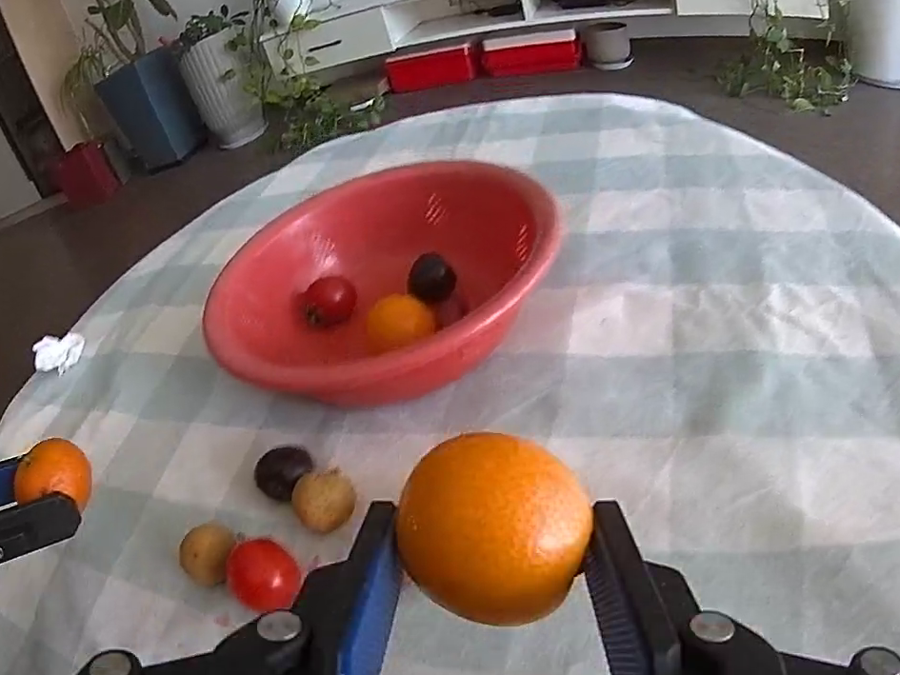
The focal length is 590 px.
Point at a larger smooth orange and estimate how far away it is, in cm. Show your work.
Position in the image: (491, 523)
Edges: (401, 498), (582, 558)
Size in pixels = √((582 − 401)² + (558 − 498)²) = 191 px
True size ≈ 3.6 cm
Distance from the camera = focal length × true size / size in pixels = 590 × 3.6 / 191 = 11.1 cm
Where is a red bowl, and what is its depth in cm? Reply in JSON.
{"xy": [487, 217], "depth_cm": 34.1}
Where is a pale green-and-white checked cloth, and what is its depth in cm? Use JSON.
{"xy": [746, 359], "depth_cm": 26.4}
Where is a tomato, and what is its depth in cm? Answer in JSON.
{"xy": [264, 579], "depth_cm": 21.0}
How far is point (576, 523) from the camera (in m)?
0.105
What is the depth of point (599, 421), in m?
0.258
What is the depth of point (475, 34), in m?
1.914
